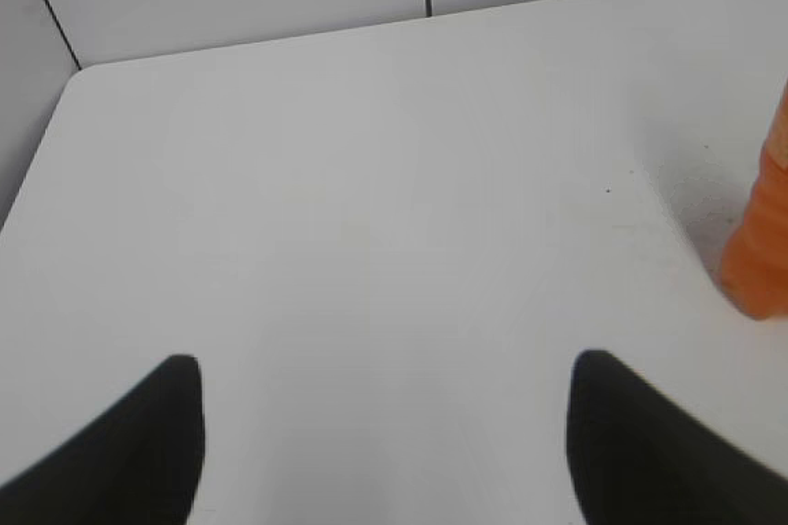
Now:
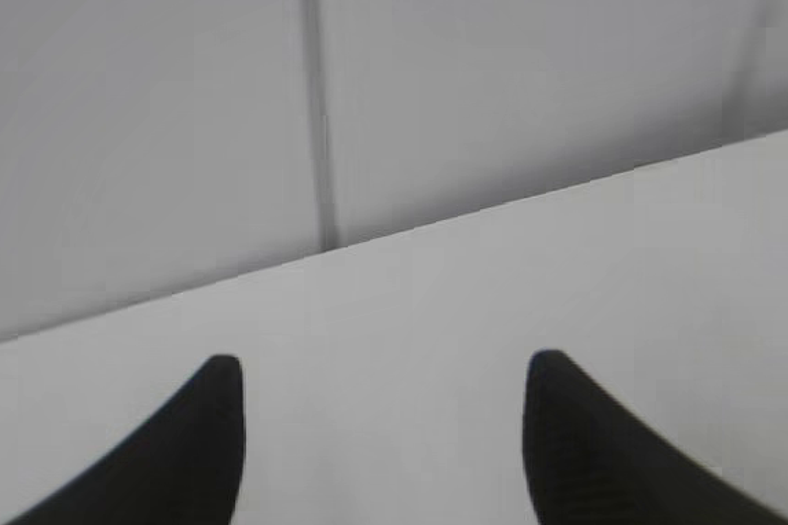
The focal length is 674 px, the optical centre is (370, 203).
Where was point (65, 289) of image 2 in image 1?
[256, 20]
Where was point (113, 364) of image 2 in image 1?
[282, 66]
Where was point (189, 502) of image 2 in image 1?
on the gripper
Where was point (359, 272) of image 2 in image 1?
[444, 32]
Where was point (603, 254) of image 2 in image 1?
[617, 34]
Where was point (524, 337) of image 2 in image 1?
[541, 74]
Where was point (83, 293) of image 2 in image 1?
[266, 25]
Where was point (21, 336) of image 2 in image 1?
[228, 48]
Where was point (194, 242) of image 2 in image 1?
out of view
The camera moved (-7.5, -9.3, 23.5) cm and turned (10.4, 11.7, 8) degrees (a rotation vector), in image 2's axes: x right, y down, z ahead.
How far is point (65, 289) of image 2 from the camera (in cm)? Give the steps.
In image 1: (256, 20)
Lens distortion: small
Without the rotation = (256, 20) rotated by (-10.4, -11.7, -8) degrees = (96, 167)
Disparity in y = 167 − 289 = -122 px
Pixels from centre = 167 − 203 = -36 px
Depth = (focal length × move down − pixels from centre × move ahead) ÷ disparity = (674 × (-9.3) − (-36) × 23.5) ÷ (-122) = (-6268.2 − (-846)) ÷ (-122) = -5422.2 ÷ (-122) = 44.4 cm
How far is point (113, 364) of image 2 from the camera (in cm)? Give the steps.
In image 1: (282, 66)
Lens distortion: small
Without the rotation = (282, 66) rotated by (-10.4, -11.7, -8) degrees = (129, 210)
Disparity in y = 210 − 364 = -154 px
Pixels from centre = 210 − 203 = 7 px
Depth = (focal length × move down − pixels from centre × move ahead) ÷ disparity = (674 × (-9.3) − 7 × 23.5) ÷ (-154) = (-6268.2 − 164.5) ÷ (-154) = -6432.7 ÷ (-154) = 41.8 cm
